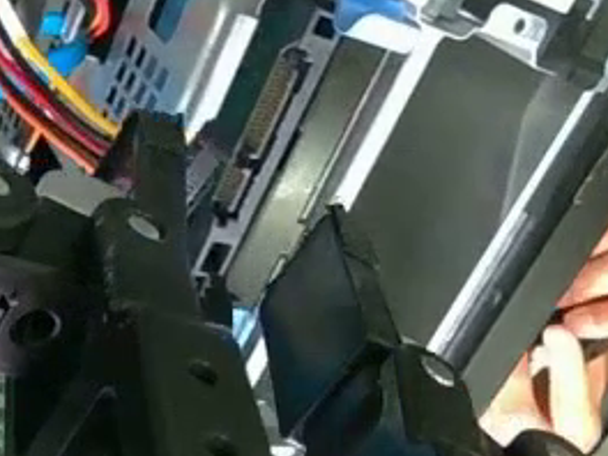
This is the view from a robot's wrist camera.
the spot at x=401, y=279 depth estimate:
10.0 inches
dist the spot at x=542, y=86 to the spot at x=512, y=275:
1.8 inches
d(the spot at x=401, y=279, the spot at x=286, y=47):
3.5 inches
camera depth of the spot at x=542, y=86:
8.9 inches
